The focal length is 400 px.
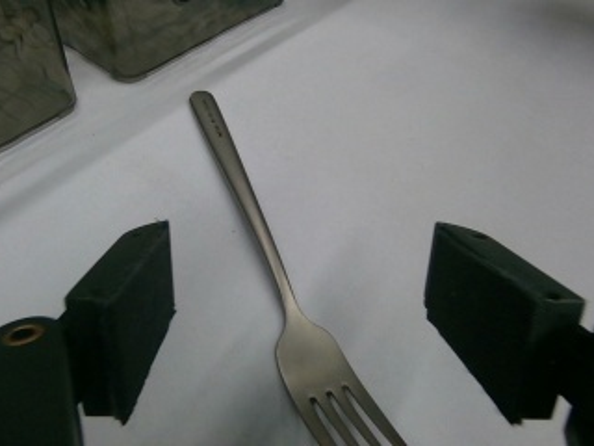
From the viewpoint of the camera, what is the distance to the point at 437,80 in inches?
10.30

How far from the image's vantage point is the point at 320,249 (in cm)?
16.6

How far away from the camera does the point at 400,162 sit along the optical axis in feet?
0.683

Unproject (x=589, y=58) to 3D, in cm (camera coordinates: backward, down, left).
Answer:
(-32.1, -12.5, -22.0)

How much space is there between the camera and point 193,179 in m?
0.174

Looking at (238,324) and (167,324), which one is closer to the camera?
(167,324)

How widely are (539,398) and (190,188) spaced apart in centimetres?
14.0

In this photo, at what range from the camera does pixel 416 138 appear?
222 millimetres

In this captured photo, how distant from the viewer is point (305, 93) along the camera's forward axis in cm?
22.7

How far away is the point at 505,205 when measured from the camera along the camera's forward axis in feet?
0.673

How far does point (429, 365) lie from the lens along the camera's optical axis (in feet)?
0.482

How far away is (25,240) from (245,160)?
97 mm

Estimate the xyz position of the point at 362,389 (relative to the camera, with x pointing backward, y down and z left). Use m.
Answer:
(-0.135, 0.055, -0.021)

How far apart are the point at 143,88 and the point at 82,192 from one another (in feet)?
0.241

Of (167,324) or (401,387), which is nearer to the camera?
(167,324)

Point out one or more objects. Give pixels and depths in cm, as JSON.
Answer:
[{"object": "fork", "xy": [281, 279], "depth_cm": 15.3}]

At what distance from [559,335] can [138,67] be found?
20.6cm

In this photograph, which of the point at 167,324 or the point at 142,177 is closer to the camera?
the point at 167,324
